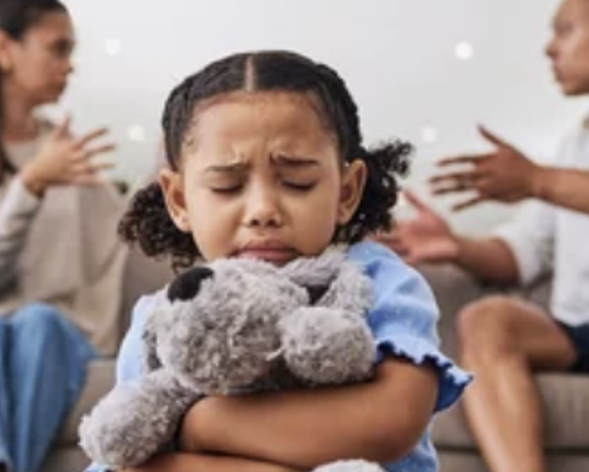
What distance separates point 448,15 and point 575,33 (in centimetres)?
471

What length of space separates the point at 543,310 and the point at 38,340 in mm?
928

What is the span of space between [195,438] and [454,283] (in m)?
1.85

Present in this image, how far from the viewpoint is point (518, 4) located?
716 cm

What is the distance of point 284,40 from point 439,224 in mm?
5118

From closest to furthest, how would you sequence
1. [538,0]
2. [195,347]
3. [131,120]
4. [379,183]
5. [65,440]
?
1. [195,347]
2. [379,183]
3. [65,440]
4. [538,0]
5. [131,120]

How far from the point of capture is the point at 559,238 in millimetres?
2639

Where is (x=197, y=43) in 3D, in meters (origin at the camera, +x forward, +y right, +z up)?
(7.63, -0.53, 1.03)

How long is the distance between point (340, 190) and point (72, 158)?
4.53 feet

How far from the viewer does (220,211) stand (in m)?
0.97

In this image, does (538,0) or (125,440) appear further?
(538,0)

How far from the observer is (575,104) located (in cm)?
858

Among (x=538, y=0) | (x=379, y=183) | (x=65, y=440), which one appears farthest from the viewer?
(x=538, y=0)

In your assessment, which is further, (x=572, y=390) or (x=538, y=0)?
(x=538, y=0)

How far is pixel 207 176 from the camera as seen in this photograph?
971mm

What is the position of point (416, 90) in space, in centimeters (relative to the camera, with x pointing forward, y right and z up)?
(842, 73, 86)

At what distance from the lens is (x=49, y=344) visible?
7.31ft

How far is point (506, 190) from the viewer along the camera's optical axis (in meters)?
2.32

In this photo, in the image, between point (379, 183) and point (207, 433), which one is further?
point (379, 183)

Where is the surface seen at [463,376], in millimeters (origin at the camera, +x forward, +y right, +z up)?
(946, 114, -95)

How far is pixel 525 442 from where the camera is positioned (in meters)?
2.21

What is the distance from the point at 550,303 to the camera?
2.72 m

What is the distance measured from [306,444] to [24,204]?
154 centimetres
